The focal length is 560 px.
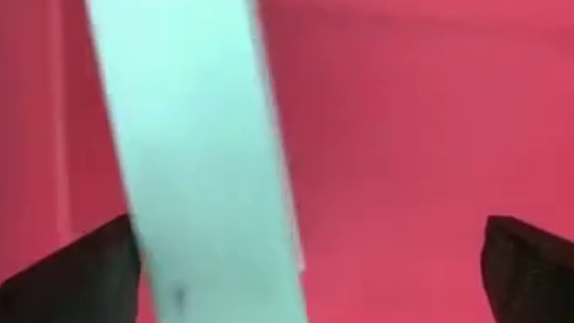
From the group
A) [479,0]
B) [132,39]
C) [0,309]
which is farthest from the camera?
[479,0]

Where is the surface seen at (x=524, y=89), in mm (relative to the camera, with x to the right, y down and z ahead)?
(65, -20, 157)

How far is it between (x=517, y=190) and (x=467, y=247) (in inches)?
0.87

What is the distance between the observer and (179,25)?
9.4 centimetres

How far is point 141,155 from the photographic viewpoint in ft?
0.324

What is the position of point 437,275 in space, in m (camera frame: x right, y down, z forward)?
(0.045, 0.034, 0.172)

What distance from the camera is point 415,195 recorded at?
164mm

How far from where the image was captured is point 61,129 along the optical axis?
0.150 meters

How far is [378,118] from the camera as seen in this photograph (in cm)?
15.6

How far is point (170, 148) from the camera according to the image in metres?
0.099

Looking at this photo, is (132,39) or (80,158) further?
(80,158)

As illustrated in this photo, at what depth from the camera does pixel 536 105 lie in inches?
6.23

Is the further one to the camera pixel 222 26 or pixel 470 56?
pixel 470 56

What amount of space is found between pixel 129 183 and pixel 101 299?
22 mm

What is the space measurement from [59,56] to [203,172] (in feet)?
0.228

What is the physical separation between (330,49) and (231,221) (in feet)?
0.214

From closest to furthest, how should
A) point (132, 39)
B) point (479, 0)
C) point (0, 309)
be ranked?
point (0, 309)
point (132, 39)
point (479, 0)

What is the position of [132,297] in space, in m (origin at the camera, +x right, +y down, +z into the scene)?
(-0.027, 0.024, 0.099)

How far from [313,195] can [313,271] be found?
2.4cm

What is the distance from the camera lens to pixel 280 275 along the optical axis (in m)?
0.105

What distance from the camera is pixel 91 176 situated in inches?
6.11

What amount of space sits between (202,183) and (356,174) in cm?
6.9

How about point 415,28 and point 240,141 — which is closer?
point 240,141
